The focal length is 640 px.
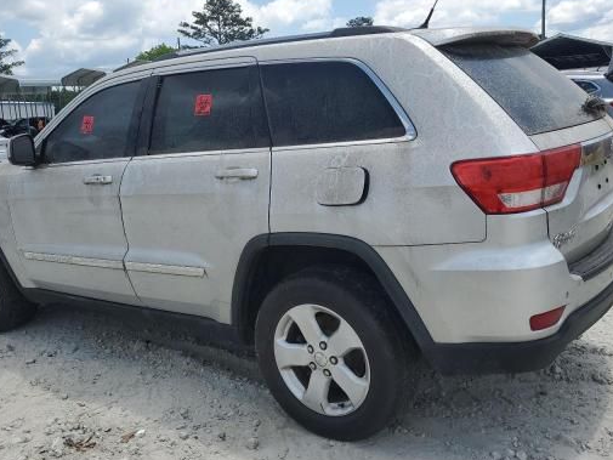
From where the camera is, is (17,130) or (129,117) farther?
(17,130)

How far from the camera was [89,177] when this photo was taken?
12.0 ft

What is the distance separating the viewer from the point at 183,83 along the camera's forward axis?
3.43 meters

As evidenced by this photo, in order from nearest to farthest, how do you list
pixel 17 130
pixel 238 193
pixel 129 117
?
pixel 238 193
pixel 129 117
pixel 17 130

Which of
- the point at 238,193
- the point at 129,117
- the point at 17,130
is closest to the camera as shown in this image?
the point at 238,193

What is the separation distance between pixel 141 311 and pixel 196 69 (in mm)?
1385

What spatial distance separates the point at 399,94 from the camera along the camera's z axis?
265 centimetres

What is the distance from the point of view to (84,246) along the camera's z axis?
12.4 feet

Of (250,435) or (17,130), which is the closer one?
(250,435)

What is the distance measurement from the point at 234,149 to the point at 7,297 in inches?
93.6

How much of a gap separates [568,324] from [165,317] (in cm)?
205

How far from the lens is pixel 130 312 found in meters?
3.73

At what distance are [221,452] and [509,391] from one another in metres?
1.50

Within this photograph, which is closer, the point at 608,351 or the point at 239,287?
the point at 239,287

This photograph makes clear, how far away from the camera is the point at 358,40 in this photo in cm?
283

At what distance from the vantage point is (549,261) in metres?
2.41

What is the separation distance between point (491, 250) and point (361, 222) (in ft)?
1.73

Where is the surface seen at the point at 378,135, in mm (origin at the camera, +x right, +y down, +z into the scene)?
(298, -394, 2674)

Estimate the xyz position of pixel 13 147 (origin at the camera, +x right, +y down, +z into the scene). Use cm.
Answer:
(-179, -51, 390)

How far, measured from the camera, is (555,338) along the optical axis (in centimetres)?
251

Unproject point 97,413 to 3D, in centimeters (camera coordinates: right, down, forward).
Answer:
(-110, 96, 336)

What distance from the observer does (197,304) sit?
331 cm

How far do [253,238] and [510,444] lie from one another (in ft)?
4.83
